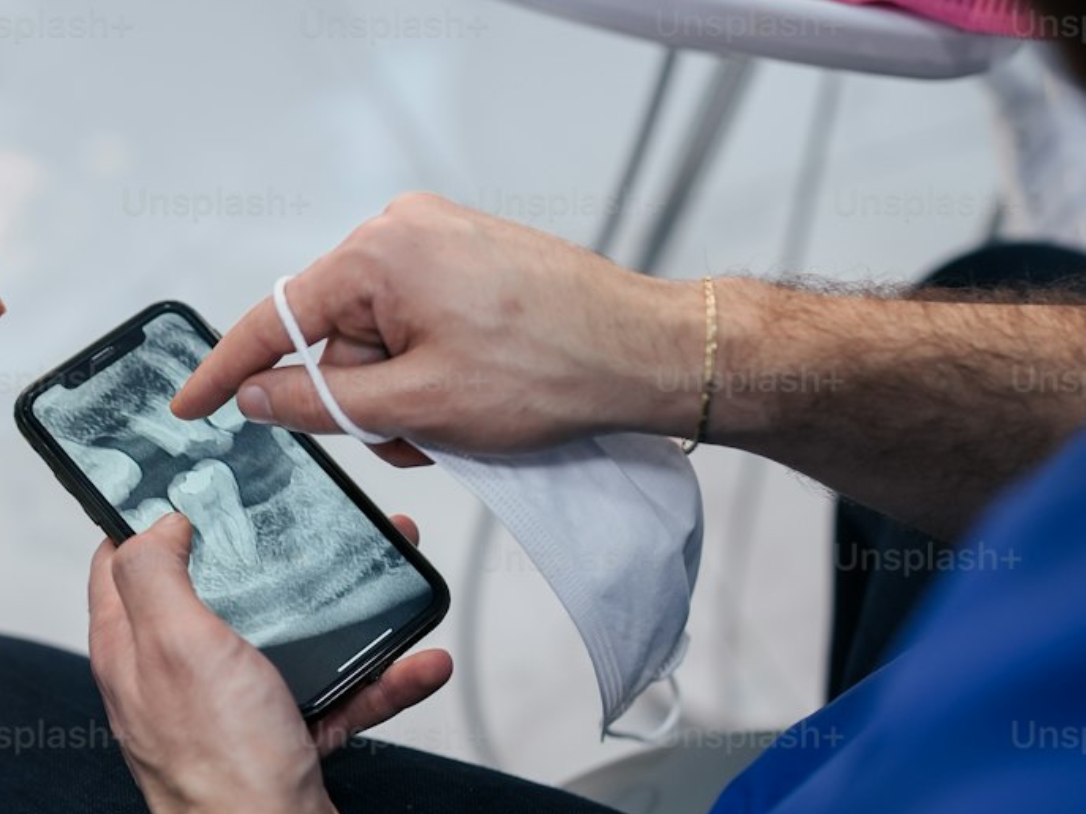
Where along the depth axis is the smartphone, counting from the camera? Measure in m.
~0.880 m.
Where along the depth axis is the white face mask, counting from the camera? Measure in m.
~0.841 m.
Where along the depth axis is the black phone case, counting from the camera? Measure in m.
~0.897 m.
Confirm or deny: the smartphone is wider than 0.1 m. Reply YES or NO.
NO.
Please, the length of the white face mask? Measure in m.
~0.169 m.
